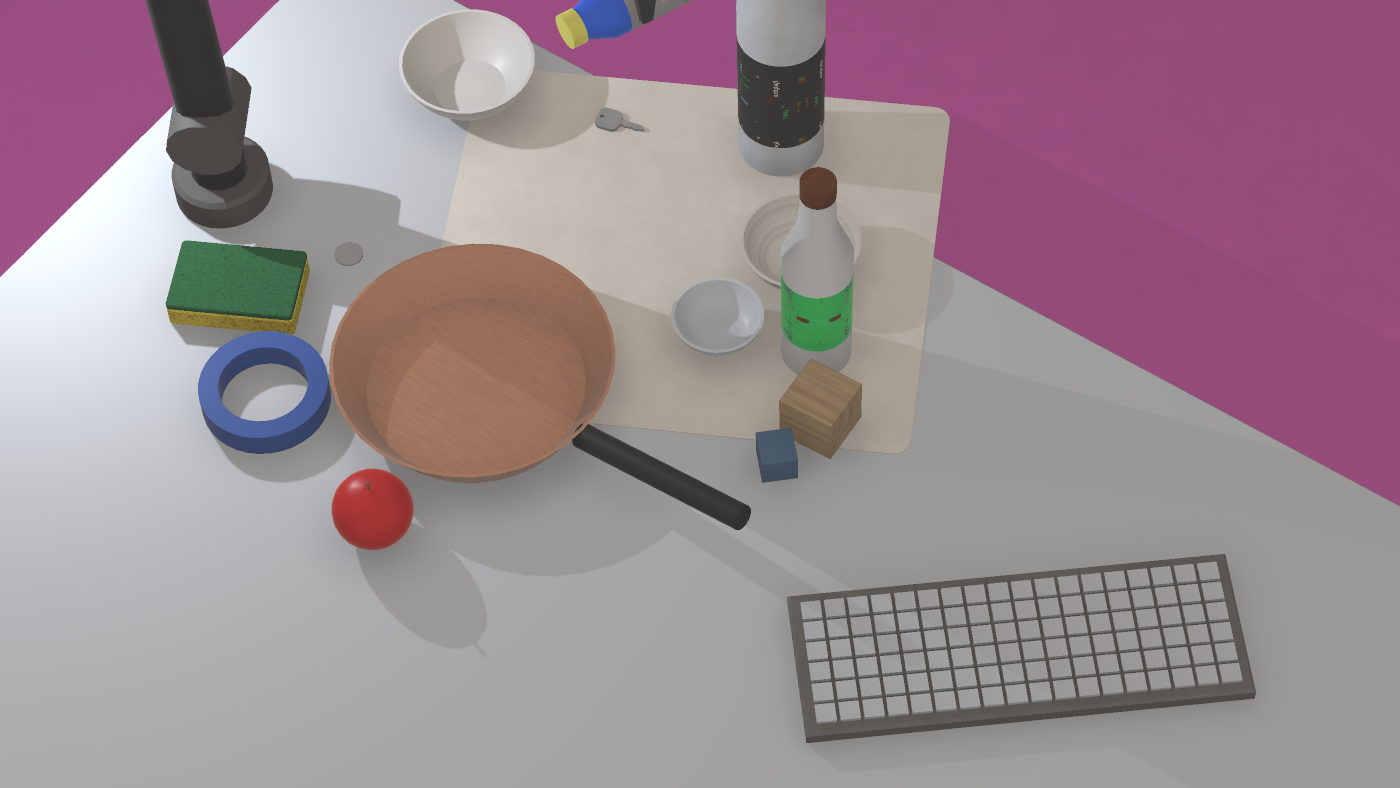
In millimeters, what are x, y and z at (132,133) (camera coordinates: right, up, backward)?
(-665, 305, -4022)

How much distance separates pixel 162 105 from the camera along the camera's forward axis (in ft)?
13.273

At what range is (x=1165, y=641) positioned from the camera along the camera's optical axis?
107.74 inches

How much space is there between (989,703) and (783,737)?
0.165 meters

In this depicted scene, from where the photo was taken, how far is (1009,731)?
8.896ft

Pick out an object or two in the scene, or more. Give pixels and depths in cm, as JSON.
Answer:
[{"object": "bottle", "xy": [817, 279], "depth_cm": 279.3}, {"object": "key", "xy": [614, 121], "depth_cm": 306.8}]

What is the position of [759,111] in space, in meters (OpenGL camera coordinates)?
(0.051, 0.244, -2.967)

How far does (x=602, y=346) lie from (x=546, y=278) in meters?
0.088

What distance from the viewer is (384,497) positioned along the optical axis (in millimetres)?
2779

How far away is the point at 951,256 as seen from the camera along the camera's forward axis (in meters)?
3.894

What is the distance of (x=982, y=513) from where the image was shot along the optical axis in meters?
2.828

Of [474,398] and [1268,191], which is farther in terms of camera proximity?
[1268,191]

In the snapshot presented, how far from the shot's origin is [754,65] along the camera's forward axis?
9.580 feet

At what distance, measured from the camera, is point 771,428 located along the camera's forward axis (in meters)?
2.880

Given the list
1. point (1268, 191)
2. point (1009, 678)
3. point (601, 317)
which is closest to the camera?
point (1009, 678)

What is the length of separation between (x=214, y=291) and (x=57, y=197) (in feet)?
3.575

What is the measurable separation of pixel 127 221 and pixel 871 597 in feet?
2.493

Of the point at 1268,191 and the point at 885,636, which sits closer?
the point at 885,636
